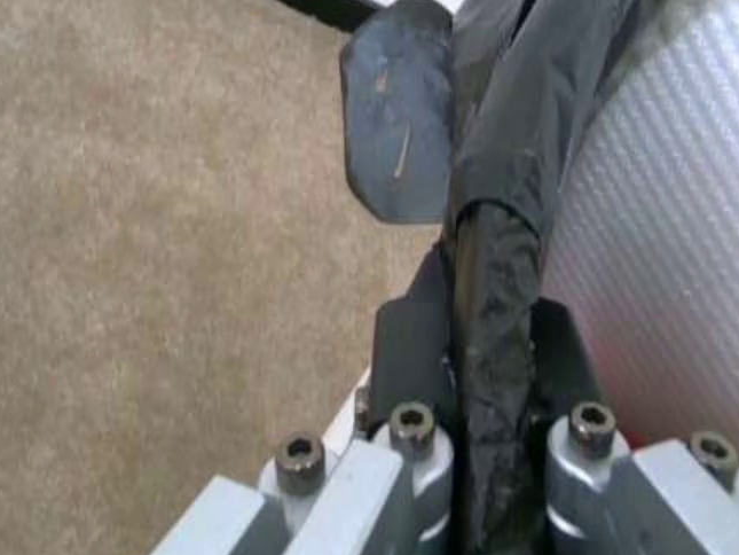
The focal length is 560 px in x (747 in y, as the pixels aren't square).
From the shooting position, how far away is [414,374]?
3.93 inches

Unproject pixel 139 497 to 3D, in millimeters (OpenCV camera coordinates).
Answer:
(-194, 140, 482)

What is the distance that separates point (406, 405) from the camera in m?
0.093

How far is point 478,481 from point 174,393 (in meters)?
0.485

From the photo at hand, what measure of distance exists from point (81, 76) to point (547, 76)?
0.643 m

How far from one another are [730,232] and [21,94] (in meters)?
0.656

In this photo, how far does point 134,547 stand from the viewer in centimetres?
46.6

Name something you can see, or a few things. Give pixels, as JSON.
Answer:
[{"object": "slipper", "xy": [396, 116]}]

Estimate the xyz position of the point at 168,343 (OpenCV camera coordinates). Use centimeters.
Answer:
(-19.0, 4.7, 54.5)

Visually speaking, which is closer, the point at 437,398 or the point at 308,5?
the point at 437,398

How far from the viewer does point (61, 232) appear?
55.2 centimetres

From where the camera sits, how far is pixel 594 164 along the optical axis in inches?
5.55

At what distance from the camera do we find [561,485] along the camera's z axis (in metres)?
0.085

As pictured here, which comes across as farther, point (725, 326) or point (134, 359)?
point (134, 359)

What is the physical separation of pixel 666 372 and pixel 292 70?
0.673 m

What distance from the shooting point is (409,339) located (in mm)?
107

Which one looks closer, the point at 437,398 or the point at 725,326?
the point at 437,398

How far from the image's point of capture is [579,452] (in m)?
0.085
